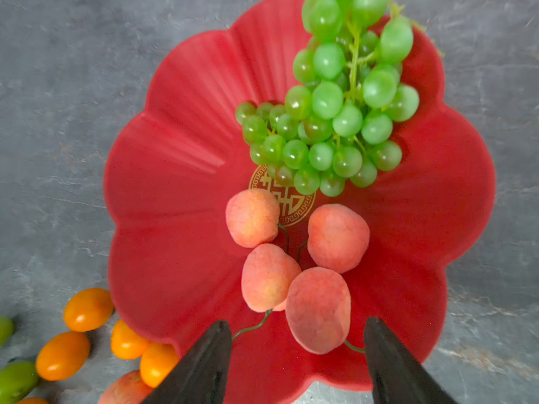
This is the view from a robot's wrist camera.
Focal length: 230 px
Operator: hey, in this photo is the red petal-rimmed fruit bowl at <176, 209> on the left or right side of the green grapes?
Robot: Left
Operator: Is one of the green grapes too wide for the robot's fingers, which open to 1.1 inches? Answer yes or no.
Robot: No
Operator: Direction in the image for moving the green grapes to the red petal-rimmed fruit bowl at <176, 209>? Answer up or down.
Robot: Down
